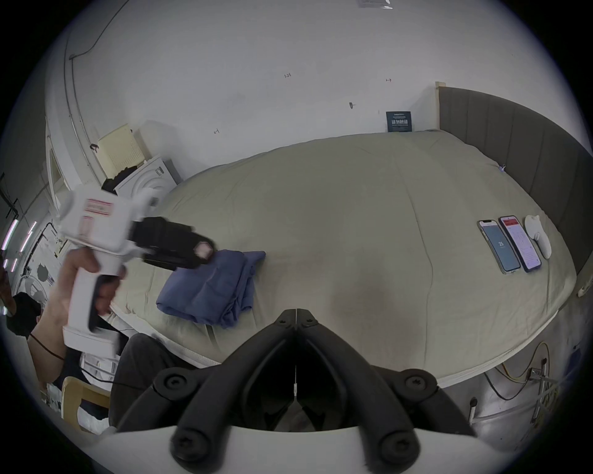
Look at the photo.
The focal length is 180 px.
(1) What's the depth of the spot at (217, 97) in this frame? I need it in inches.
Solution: The spot at (217, 97) has a depth from the camera of 35.3in.
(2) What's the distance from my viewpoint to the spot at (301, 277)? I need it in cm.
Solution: The distance from the camera to the spot at (301, 277) is 31.2cm.
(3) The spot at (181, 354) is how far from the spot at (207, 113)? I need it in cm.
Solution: distance from the spot at (207, 113) to the spot at (181, 354) is roughly 145.0cm
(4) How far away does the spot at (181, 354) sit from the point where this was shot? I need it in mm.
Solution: In this image, the depth of the spot at (181, 354) is roughly 284mm.
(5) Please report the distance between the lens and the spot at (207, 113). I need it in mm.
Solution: The range from the camera to the spot at (207, 113) is 989mm.
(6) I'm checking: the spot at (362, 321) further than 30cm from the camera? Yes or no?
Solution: no
